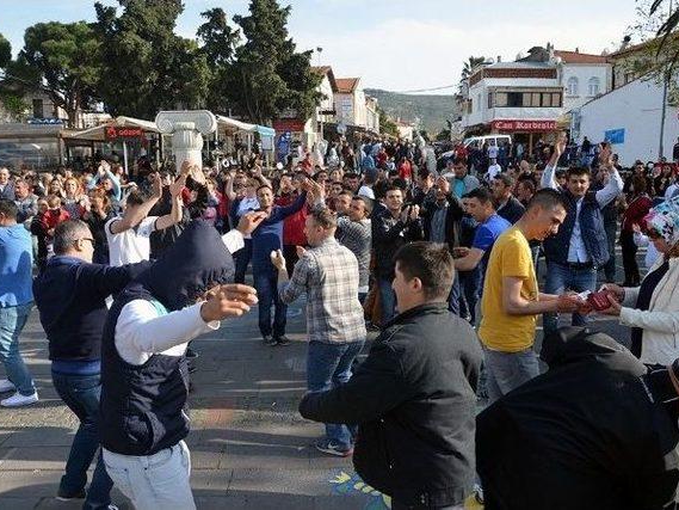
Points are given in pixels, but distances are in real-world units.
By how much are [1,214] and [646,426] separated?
5.48 meters

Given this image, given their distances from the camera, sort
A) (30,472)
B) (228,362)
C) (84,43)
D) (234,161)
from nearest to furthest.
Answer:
(30,472)
(228,362)
(234,161)
(84,43)

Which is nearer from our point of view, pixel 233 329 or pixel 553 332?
pixel 553 332

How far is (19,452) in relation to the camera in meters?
4.60

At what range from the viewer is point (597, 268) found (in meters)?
6.05

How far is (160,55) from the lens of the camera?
104ft

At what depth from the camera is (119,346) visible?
262 cm

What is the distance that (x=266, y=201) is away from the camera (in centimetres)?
752

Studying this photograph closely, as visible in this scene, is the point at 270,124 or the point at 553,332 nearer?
the point at 553,332

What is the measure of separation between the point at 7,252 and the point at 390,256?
3.65 m

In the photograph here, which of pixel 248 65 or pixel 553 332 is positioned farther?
pixel 248 65

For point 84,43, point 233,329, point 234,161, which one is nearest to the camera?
point 233,329

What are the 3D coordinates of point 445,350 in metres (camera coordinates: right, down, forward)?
(0.41, 0.37, 2.40)

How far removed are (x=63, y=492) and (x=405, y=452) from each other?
8.22 ft

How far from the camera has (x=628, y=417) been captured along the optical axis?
6.14 ft

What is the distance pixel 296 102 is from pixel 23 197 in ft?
91.3

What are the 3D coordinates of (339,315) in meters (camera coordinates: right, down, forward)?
(0.00, 0.42, 4.31)

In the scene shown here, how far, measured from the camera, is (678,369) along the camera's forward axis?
6.39 feet

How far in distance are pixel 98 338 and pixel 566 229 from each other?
429cm

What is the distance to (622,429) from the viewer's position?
73.2 inches

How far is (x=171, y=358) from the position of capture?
2758 mm

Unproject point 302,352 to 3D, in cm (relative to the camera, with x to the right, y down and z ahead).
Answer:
(-40, 106, 678)

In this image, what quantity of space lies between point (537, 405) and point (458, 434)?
0.48 m
